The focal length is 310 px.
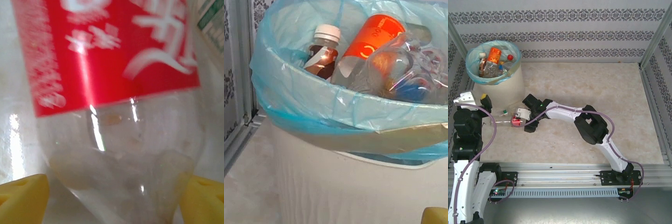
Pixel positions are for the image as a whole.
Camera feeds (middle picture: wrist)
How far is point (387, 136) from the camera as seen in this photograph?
204 millimetres

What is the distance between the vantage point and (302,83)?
0.216 m

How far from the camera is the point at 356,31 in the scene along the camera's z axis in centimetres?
41.2

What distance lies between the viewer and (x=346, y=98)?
0.202m

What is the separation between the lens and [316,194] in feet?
0.919

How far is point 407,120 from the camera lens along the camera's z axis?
0.647ft

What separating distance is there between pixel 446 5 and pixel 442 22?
0.069ft

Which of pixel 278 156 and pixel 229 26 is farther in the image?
pixel 229 26

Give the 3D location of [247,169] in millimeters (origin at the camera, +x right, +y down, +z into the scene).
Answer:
(-156, 103, 533)

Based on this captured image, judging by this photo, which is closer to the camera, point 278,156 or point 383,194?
point 383,194

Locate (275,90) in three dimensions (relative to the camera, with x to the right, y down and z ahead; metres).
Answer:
(-0.048, -0.017, 0.238)

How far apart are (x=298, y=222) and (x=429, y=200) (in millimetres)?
147

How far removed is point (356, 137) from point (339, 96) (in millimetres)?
31

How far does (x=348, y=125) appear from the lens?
0.686ft

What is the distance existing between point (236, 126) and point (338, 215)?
1.602 ft

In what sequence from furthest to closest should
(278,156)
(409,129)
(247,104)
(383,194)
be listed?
(247,104) > (278,156) > (383,194) > (409,129)

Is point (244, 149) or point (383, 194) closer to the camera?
point (383, 194)

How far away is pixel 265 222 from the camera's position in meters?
0.450

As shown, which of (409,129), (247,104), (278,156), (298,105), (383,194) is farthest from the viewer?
(247,104)

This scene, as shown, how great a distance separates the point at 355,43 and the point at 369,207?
0.633 feet

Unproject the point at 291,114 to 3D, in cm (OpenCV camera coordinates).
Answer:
(-3.4, 0.2, 23.5)

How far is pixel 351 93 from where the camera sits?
7.85 inches

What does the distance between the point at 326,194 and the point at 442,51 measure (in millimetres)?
246
